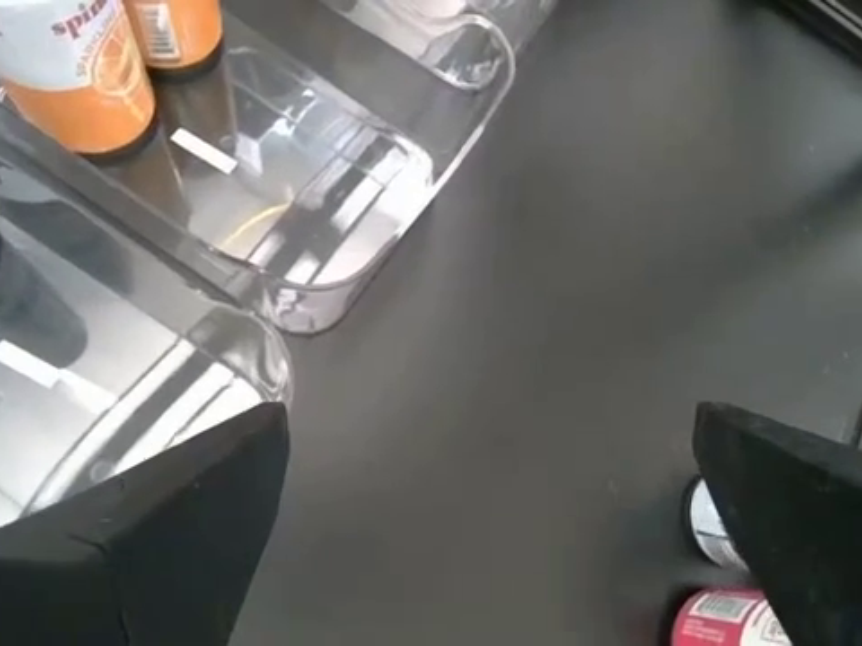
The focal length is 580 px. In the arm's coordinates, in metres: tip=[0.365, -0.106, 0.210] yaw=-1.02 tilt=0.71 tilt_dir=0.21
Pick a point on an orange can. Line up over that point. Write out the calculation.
Orange can: pixel (56, 45)
Spot straight below the gripper: (347, 485)
Offset right in the picture ~ -0.142 m
Offset up in the picture ~ 0.173 m
Picture right, in the arm's axes = (cos(yaw), sin(yaw)) = (cos(-1.02), sin(-1.02)) = (0.523, -0.852)
Picture up, in the arm's axes = (-sin(yaw), cos(yaw)) = (0.852, 0.523)
Move = offset right * picture right + offset up * picture up = -0.142 * (0.523, -0.852) + 0.173 * (0.852, 0.523) = (0.073, 0.211) m
Goal = tip + move = (0.365, -0.106) + (0.073, 0.211) = (0.438, 0.105) m
Length of the move = sqrt(0.073**2 + 0.211**2) = 0.223 m
Lined up before the move (within 0.02 m)? 0.223 >= 0.02, so no
